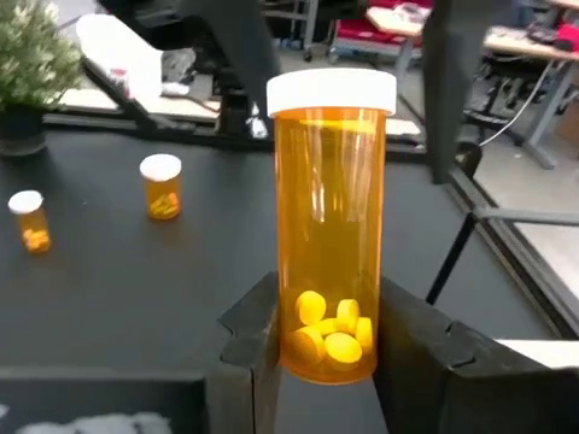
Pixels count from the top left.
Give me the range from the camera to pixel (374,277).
About 8.5 centimeters.
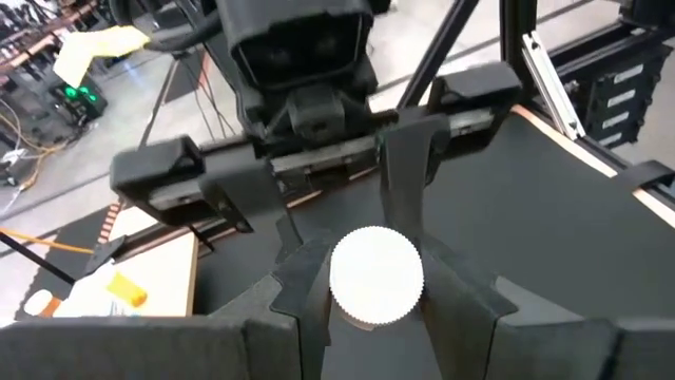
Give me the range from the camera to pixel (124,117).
About 360.2 centimeters.
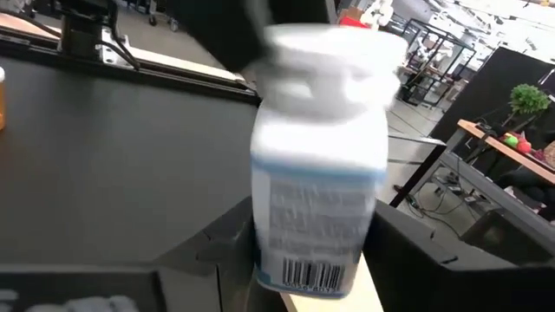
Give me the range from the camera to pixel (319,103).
About 6.7 centimeters.
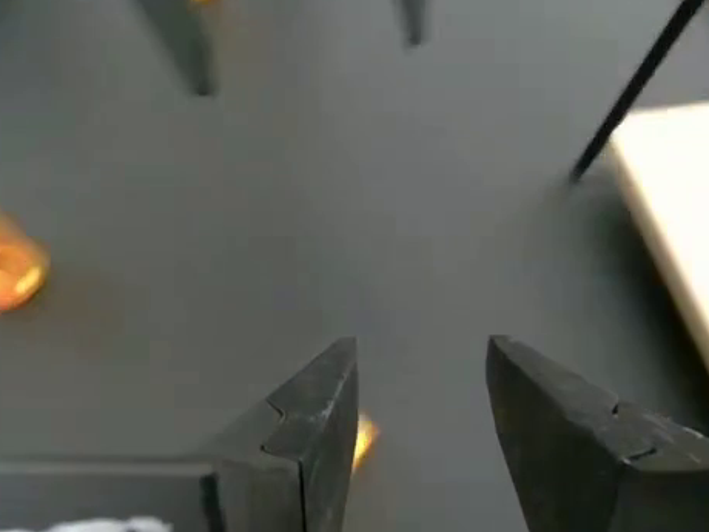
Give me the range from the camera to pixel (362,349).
About 26.9 centimeters.
